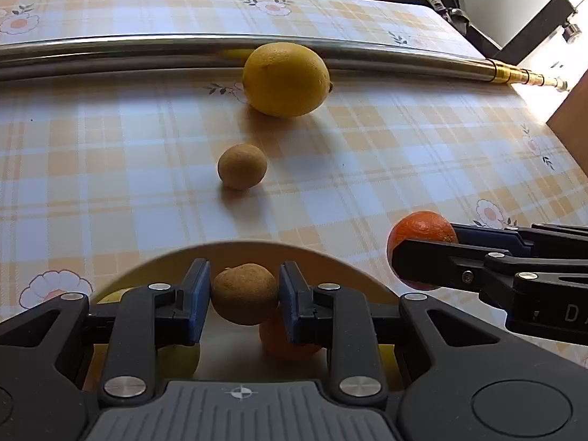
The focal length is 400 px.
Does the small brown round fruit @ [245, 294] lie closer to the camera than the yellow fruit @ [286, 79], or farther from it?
closer
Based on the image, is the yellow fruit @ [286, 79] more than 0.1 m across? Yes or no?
No
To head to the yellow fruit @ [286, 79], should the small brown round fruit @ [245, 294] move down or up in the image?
up
